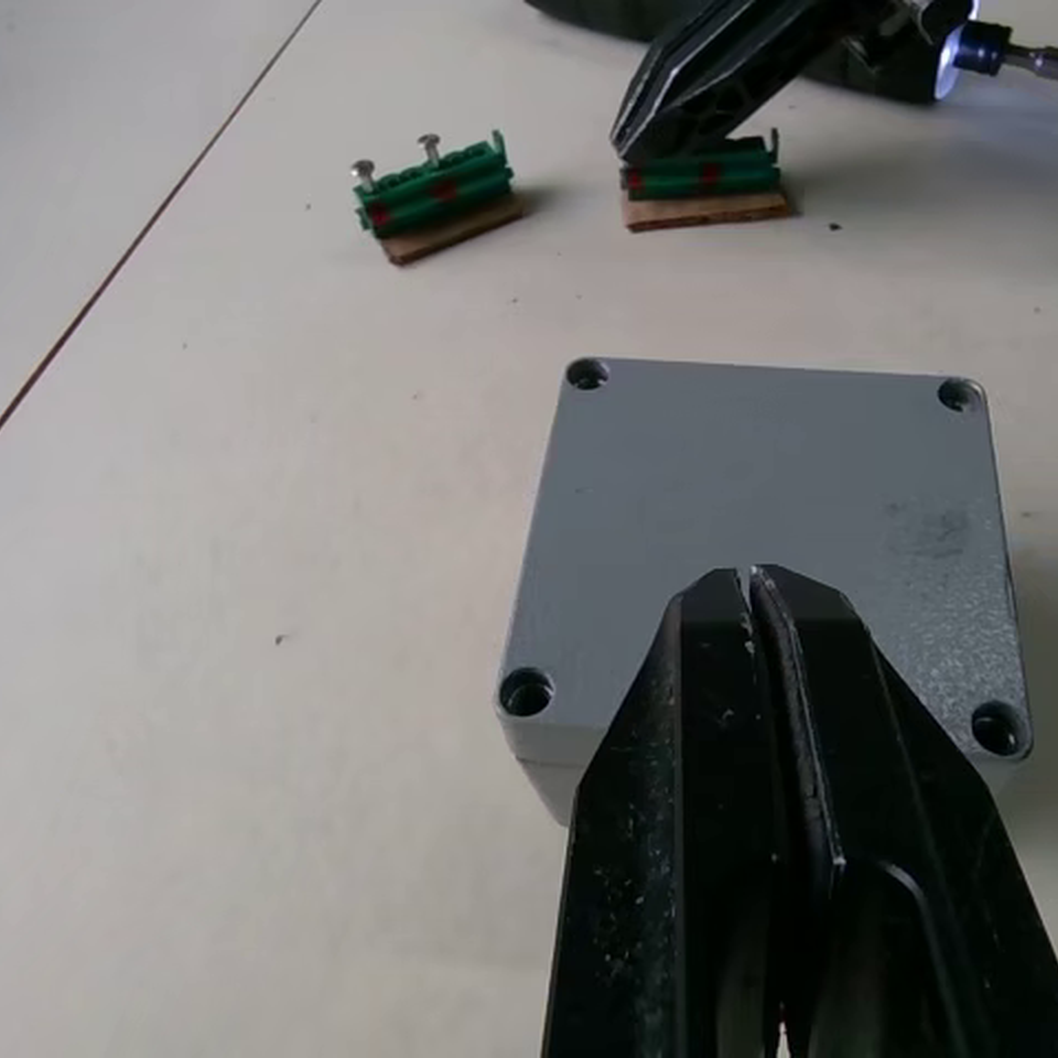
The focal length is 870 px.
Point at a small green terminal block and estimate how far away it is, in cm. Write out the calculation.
Location: (739, 166)
Edge pixels: (624, 190), (776, 160)
Apparent size = sqrt((776 - 624)^2 + (190 - 160)^2) = 155 px
Real size ≈ 4.7 cm
Distance = focal length * real size / apparent size = 870 * 4.7 / 155 = 26.4 cm
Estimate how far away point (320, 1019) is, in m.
0.149
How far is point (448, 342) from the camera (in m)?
0.241
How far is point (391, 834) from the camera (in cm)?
16.7
